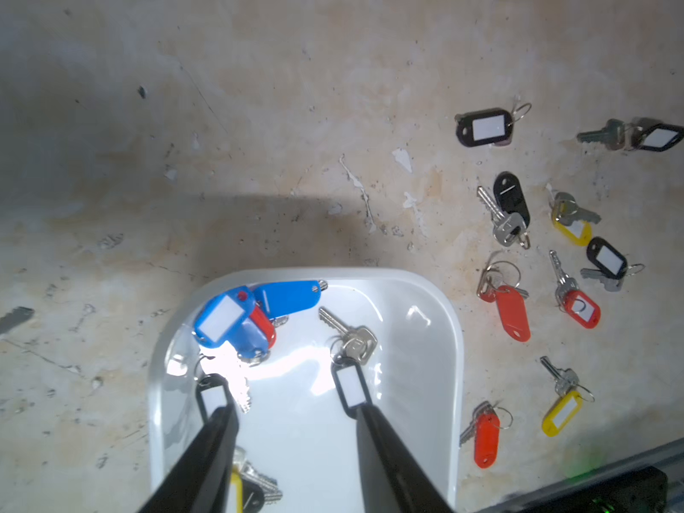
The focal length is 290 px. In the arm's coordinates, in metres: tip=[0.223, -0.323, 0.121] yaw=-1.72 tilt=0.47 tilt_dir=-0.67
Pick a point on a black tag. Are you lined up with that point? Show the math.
Black tag: at (349, 390)
Where the gripper would land: (269, 331)
Offset right in the picture ≈ 0.061 m
Offset up in the picture ≈ -0.050 m
Picture right, in the arm's axes = (cos(yaw), sin(yaw)) = (cos(-1.72), sin(-1.72)) = (-0.149, -0.989)
Picture up, in the arm's axes = (-sin(yaw), cos(yaw)) = (0.989, -0.149)
Move = offset right × picture right + offset up × picture up = 0.061 × (-0.149, -0.989) + (-0.050) × (0.989, -0.149) = (-0.059, -0.053) m
New position = tip + move = (0.223, -0.323) + (-0.059, -0.053) = (0.164, -0.376) m
Distance to move = √((-0.059)² + (-0.053)²) = 0.079 m
Lined up (within 0.02 m)? 0.079 ≥ 0.02, so no
